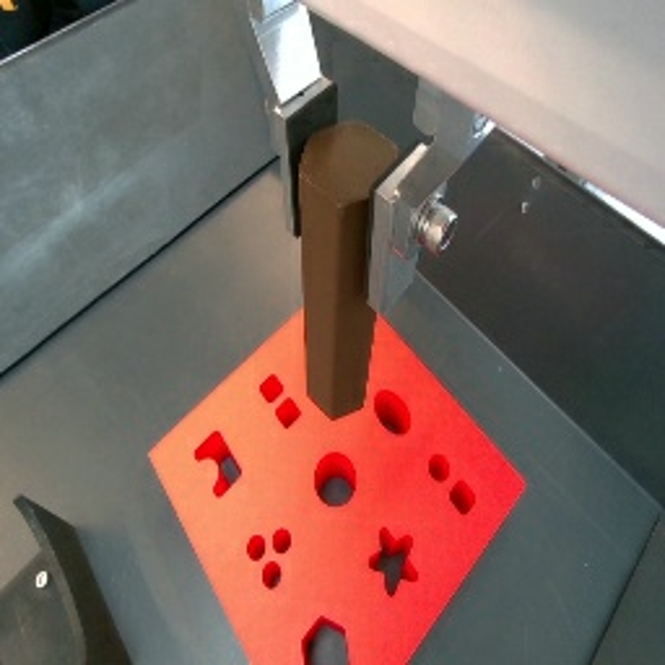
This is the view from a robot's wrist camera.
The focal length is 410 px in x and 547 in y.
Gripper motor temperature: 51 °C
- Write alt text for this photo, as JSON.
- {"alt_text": "A metal gripper holds a long peg above a board with holes of various shapes."}
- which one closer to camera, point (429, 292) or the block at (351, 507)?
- The block at (351, 507).
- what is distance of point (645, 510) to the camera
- Approx. 14.6in.
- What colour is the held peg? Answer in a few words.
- Dark brown.
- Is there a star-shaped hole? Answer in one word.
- Yes
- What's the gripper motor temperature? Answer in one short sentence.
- The gripper motor is at 51 °C.
